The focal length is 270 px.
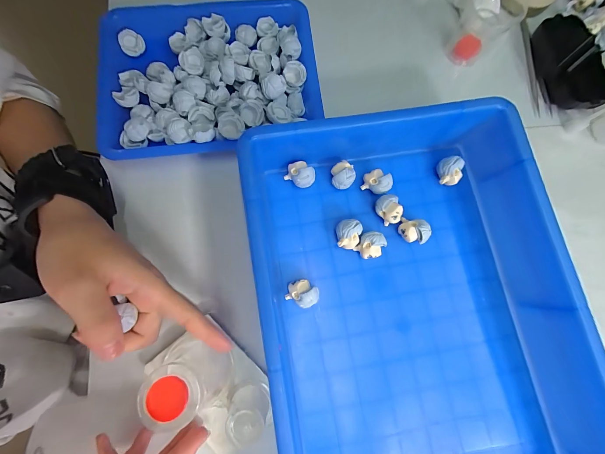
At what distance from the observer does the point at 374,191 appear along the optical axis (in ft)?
0.862

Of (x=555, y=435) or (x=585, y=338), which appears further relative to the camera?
(x=555, y=435)

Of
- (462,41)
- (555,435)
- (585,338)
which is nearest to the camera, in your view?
(585,338)

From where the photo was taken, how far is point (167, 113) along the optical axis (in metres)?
0.254

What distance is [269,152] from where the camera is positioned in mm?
240

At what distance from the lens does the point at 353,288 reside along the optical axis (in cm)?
25.4

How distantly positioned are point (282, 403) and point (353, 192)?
201mm

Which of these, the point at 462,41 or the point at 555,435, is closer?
the point at 555,435

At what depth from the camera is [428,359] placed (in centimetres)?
24.4

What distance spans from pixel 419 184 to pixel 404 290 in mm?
110

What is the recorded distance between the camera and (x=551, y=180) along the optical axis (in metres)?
0.285

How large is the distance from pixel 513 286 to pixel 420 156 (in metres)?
0.154

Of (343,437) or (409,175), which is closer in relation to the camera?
(343,437)

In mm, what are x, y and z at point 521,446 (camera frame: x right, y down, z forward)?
(189, 189, 230)

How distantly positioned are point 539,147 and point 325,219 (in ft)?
0.820

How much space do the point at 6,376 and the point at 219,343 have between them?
0.174 meters

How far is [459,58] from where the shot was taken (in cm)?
31.9

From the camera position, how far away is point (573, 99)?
0.938 feet

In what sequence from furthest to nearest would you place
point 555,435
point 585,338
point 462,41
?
point 462,41
point 555,435
point 585,338

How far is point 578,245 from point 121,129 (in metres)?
0.475

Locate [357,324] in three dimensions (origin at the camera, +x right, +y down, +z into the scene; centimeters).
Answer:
(5.1, 9.1, 24.9)

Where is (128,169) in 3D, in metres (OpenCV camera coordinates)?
(-0.167, -0.055, 0.254)

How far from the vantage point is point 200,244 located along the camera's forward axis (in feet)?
0.862
